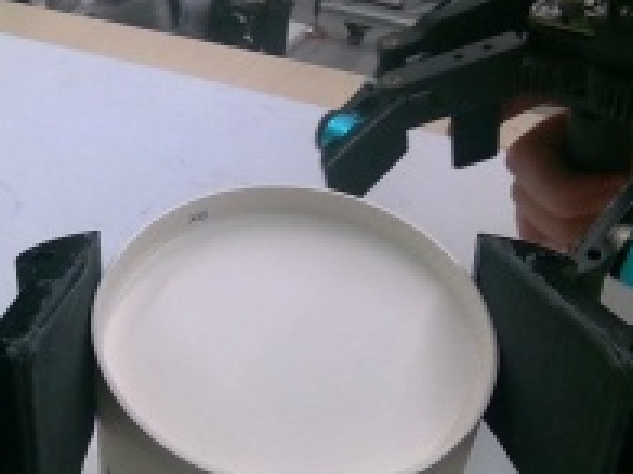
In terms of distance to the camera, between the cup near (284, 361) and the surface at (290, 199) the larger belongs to the surface at (290, 199).
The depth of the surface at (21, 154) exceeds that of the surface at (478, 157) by 6 inches.
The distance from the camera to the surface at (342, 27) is 97 inches.
